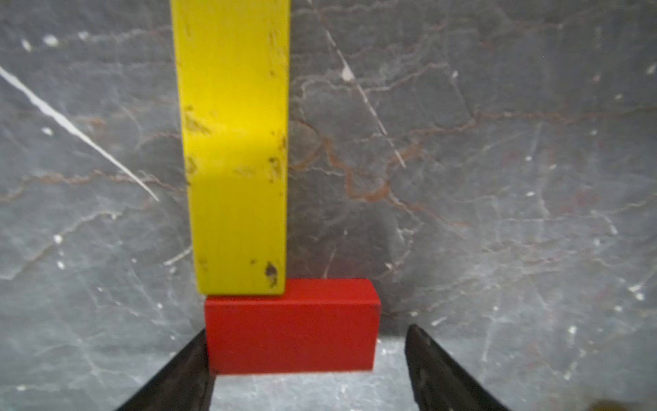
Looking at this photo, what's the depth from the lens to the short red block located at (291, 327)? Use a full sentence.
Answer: From the lens, the short red block located at (291, 327) is about 3 in away.
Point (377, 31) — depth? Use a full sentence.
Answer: Relative to the camera, point (377, 31) sits at a depth of 3 in.
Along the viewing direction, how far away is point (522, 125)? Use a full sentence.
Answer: The image puts point (522, 125) at a depth of 3 in.
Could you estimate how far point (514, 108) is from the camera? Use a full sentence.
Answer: The estimated depth of point (514, 108) from the camera is 3 in.
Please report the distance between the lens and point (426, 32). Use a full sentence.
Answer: From the viewpoint of this photo, point (426, 32) is 3 in away.
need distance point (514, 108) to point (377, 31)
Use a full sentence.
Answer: Going straight from point (514, 108) to point (377, 31) covers 2 in.
